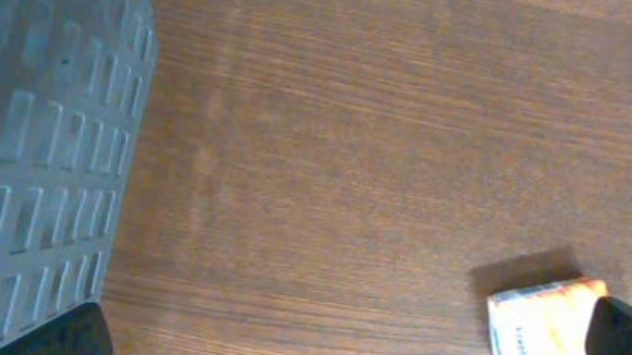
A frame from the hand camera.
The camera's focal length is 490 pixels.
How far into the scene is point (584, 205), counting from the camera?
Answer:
13.3 inches
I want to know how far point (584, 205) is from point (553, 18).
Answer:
5.6 inches
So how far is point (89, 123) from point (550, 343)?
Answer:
12.0 inches
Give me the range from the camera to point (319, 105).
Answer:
13.9 inches
